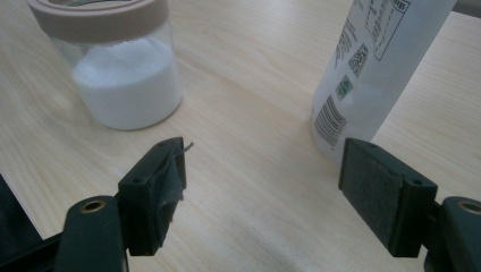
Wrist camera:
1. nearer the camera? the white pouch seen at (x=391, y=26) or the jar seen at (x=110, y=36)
the white pouch
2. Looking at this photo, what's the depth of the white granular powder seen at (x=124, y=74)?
16.4 cm
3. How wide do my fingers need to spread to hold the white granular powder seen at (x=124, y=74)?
7.1 cm
